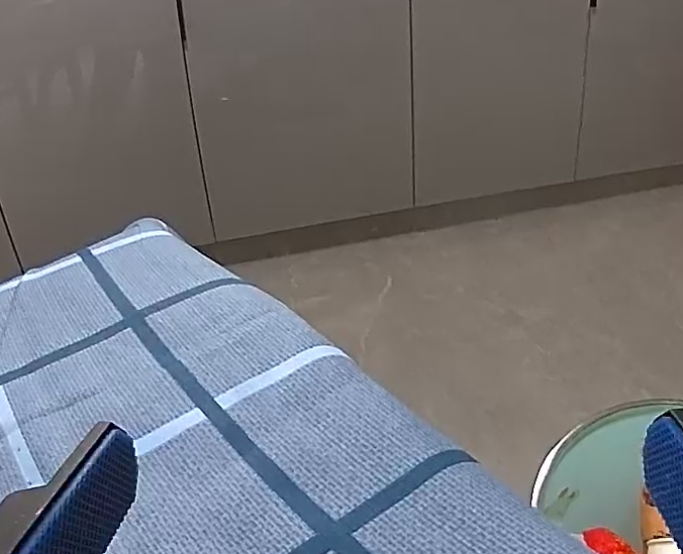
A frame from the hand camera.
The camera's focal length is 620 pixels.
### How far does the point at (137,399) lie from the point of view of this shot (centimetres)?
33.8 centimetres

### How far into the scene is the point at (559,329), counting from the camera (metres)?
1.095 metres

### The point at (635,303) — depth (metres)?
1.135 metres

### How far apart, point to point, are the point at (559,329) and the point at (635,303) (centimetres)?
18.8 centimetres

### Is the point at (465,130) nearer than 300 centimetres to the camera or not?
Yes

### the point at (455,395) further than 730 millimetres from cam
Yes

